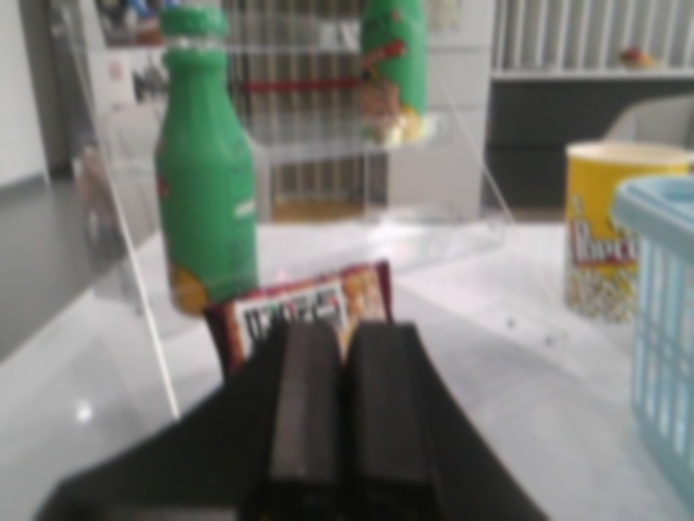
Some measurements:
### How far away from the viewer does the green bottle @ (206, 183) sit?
0.356 m

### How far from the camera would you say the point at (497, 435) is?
0.423 m

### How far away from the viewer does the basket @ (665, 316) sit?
0.353 m

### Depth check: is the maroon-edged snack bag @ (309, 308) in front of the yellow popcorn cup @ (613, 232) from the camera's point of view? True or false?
true

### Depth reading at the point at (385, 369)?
0.096 m

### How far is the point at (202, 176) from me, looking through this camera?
0.355 m

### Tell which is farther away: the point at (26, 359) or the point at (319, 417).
the point at (26, 359)

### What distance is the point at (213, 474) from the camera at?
0.067 m

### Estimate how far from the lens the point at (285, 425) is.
0.082 m

